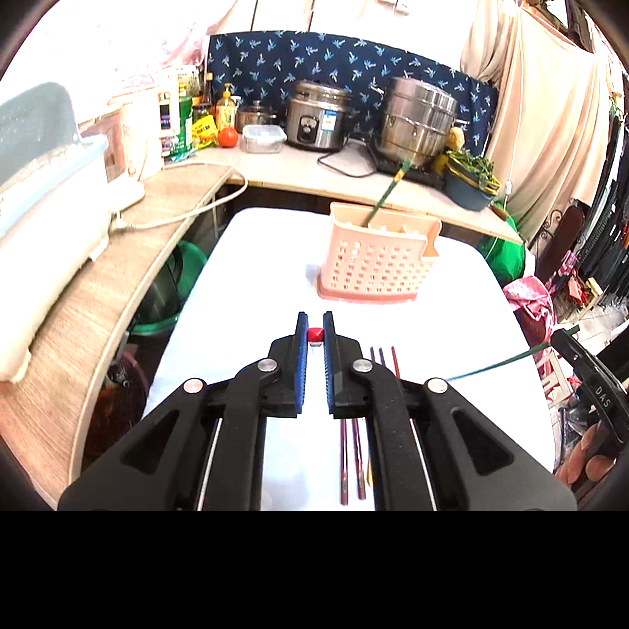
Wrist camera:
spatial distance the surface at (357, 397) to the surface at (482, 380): 38.8cm.
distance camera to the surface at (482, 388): 28.2cm.
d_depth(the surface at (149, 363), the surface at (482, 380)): 15.9cm.
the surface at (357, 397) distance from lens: 6.4cm.
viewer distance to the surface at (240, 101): 96.9cm.
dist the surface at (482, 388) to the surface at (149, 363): 71.0cm.
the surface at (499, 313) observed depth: 41.7cm.
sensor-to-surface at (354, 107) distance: 98.2cm.
